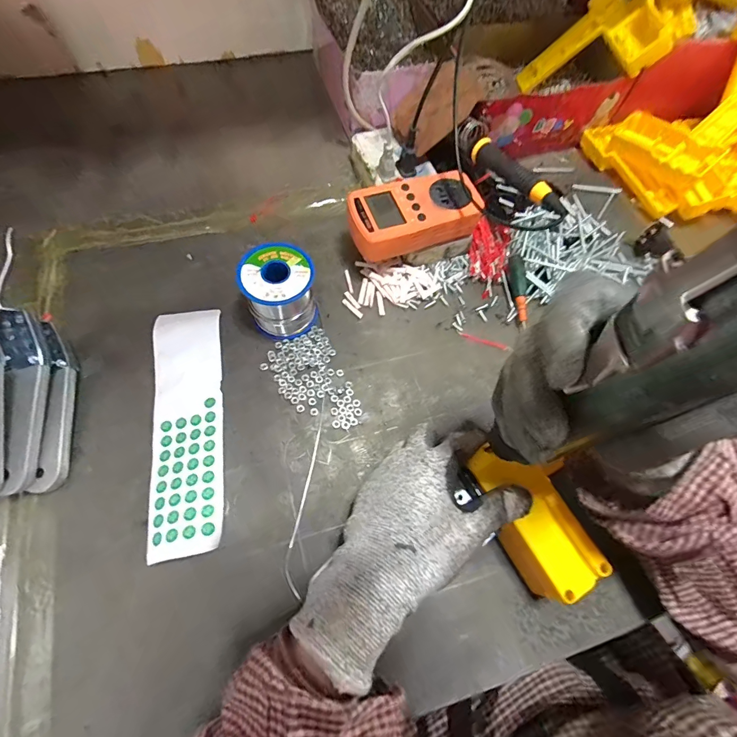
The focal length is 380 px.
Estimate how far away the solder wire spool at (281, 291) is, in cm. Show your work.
Edge pixels: (276, 242), (276, 340)
Actual size: about 9.2 cm
Apparent size = 340 - 242 = 98 px
Distance = focal length * actual size / apparent size = 380 * 9.2 / 98 = 35.7 cm
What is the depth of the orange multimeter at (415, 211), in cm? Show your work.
Edge pixels: (349, 232), (482, 198)
Actual size: about 13.8 cm
Apparent size = sqrt((482 - 349)^2 + (232 - 198)^2) = 137 px
Distance = focal length * actual size / apparent size = 380 * 13.8 / 137 = 38.3 cm
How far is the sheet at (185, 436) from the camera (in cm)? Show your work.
Edge pixels: (191, 312), (185, 557)
Actual size: about 21.1 cm
Apparent size = sqrt((191 - 185)^2 + (557 - 312)^2) = 245 px
Distance = focal length * actual size / apparent size = 380 * 21.1 / 245 = 32.7 cm
